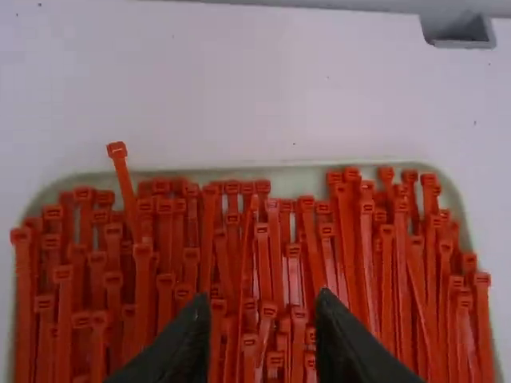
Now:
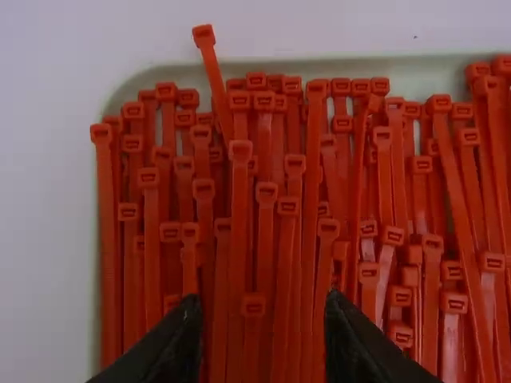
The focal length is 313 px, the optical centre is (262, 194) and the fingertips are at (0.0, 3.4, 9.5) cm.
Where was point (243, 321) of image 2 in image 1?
out of view
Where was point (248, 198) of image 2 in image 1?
[150, 287]
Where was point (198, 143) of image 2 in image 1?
[110, 239]
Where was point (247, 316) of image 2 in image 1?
out of view
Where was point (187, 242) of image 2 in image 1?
[96, 329]
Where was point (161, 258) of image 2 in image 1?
[72, 344]
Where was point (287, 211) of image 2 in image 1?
[181, 297]
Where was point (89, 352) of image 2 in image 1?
out of view
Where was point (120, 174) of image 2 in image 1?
[38, 269]
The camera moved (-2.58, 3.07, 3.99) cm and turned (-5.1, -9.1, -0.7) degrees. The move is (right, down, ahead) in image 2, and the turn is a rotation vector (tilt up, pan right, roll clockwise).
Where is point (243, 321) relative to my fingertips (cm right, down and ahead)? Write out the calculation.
Same point in image 1: out of view, so can't triangulate
Depth ≈ 12.4 cm
Right of the camera = (x - centre x) · depth / focal length = (243 - 262) · 12.4 / 313 = -0.8 cm
Down from the camera = (y - centre y) · depth / focal length = (321 - 194) · 12.4 / 313 = 5.0 cm
From the fingertips = (right, down, depth) - fingertips = (-0.8, 5.0, 12.4) - (0.0, 3.4, 9.5) = (-0.8, 1.6, 2.9) cm
Between the fingers? no
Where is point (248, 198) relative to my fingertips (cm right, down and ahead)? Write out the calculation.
Same point in image 1: (150, 287)
Lens distortion: small
With the camera's turn undone = (150, 287) rotated by (5.1, 9.1, 0.7) degrees = (204, 253)
Parallax in y = 253 - 198 = 55 px
Pixels from centre = 253 - 194 = 59 px
Depth = (focal length · move down - pixels from centre · move ahead) / parallax = (313 · 3.07 - 59 · 3.99) / 55 = (960.91 - 235.41) / 55 = 725.5 / 55 = 13.2 cm
Right of the camera = (x - centre x) · depth / focal length = (248 - 262) · 13.2 / 313 = -0.6 cm
Down from the camera = (y - centre y) · depth / focal length = (198 - 194) · 13.2 / 313 = 0.2 cm
From the fingertips = (right, down, depth) - fingertips = (-0.6, 0.2, 13.2) - (0.0, 3.4, 9.5) = (-0.6, -3.2, 3.7) cm
Between the fingers? no
